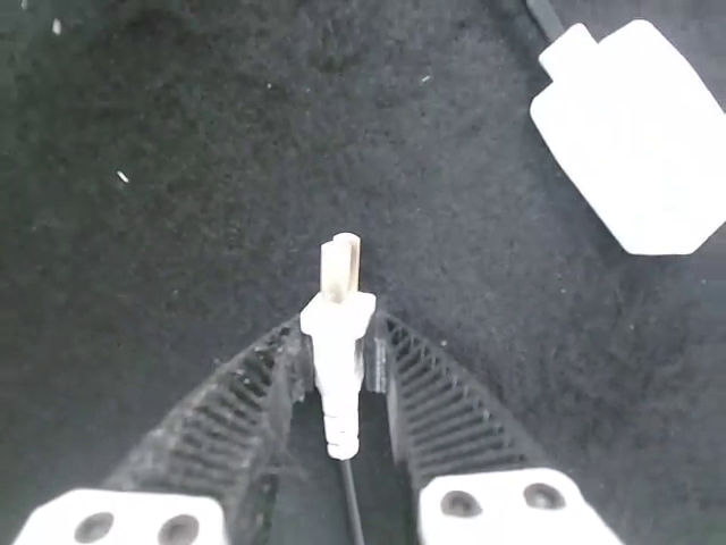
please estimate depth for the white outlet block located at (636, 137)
About 11.2 cm from the camera.
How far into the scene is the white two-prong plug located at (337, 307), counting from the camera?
The white two-prong plug located at (337, 307) sits about 11.7 cm away.
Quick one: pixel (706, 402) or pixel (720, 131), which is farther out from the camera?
Farther: pixel (706, 402)
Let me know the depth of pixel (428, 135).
It's about 12.8 cm away.
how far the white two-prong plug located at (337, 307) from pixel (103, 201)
It comes to 6.1 cm.
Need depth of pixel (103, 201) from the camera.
About 12.3 cm.
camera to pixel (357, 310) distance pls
Roughly 11.8 cm.
